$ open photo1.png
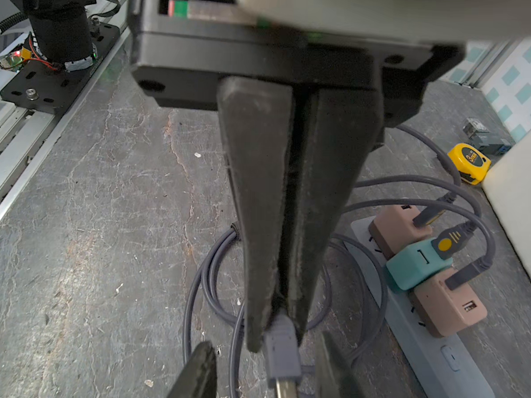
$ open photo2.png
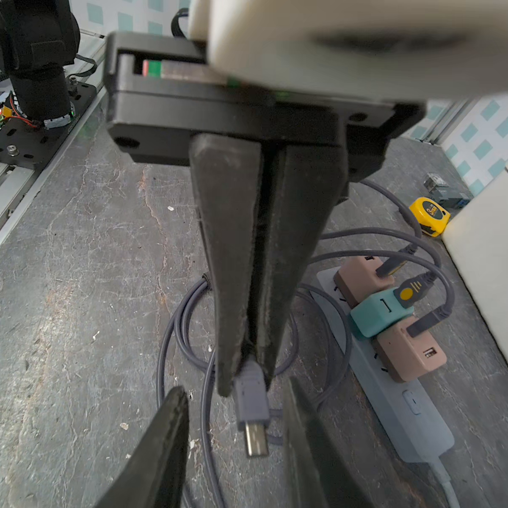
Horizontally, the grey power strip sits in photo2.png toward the right.
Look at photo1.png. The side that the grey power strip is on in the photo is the right.
